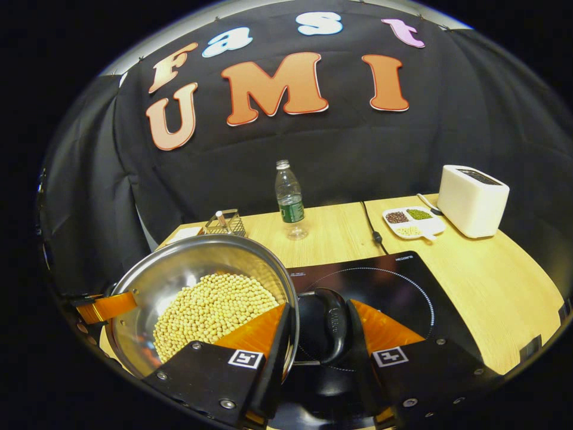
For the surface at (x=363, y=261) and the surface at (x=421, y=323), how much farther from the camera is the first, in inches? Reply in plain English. 6.0 inches more distance.
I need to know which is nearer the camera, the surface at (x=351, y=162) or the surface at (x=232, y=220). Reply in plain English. The surface at (x=232, y=220) is the nearer one.
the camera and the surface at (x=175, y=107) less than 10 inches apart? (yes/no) no
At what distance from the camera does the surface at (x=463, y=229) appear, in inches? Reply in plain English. About 12.5 inches from the camera.
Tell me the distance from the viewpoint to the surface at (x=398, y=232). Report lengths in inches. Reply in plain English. That's 16.3 inches.
